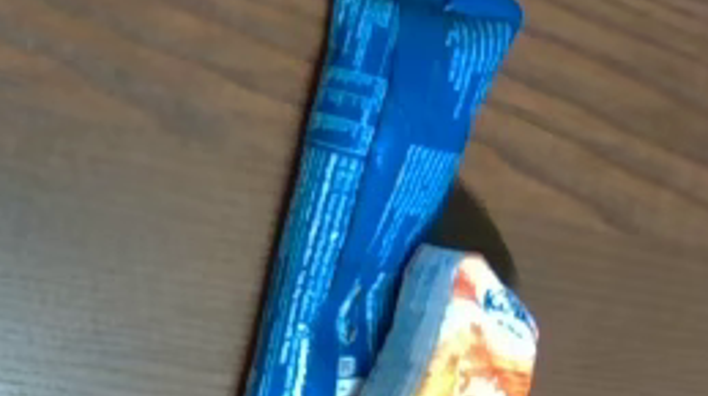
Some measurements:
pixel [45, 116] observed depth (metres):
0.257
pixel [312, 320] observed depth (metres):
0.283
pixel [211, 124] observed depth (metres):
0.280
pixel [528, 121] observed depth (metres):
0.330
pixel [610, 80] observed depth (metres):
0.341
